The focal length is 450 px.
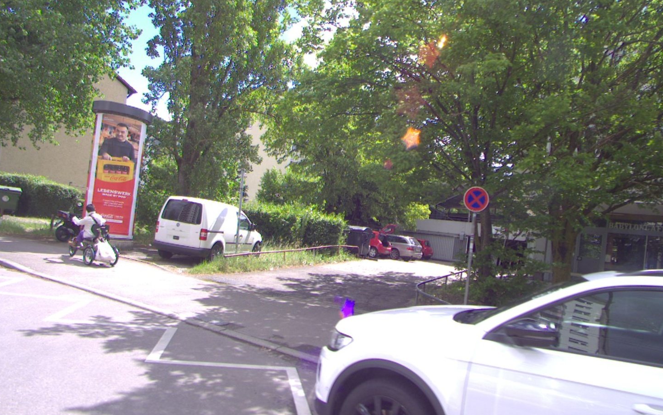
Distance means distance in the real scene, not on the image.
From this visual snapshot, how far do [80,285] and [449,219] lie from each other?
36.2 m

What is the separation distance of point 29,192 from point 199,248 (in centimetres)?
1826

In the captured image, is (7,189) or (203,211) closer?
(203,211)

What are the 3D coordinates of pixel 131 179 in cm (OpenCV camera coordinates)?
(-598, -77, 1402)

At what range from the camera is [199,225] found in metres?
12.7

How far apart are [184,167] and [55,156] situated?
20472mm

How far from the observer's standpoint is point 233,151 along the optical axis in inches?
758

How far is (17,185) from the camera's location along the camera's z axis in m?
26.2

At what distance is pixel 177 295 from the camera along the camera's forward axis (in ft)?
27.3

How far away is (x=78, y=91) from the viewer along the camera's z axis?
66.9 ft

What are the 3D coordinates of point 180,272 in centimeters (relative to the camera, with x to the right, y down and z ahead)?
(-382, 159, 1168)

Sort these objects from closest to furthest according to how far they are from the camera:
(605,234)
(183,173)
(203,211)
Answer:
(203,211)
(183,173)
(605,234)

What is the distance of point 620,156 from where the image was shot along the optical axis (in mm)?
8383

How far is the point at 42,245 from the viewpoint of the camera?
43.5 ft

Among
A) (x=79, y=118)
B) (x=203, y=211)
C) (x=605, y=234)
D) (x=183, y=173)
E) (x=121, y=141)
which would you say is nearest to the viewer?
(x=203, y=211)

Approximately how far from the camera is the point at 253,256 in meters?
14.3

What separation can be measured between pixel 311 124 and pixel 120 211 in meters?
8.59

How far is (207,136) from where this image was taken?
17.3 m

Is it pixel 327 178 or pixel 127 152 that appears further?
pixel 327 178

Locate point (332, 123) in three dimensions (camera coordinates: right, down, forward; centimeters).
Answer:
(2, -154, 881)

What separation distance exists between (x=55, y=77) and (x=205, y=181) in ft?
21.5

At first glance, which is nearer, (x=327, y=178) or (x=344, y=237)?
(x=344, y=237)

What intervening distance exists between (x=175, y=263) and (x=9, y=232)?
6206mm
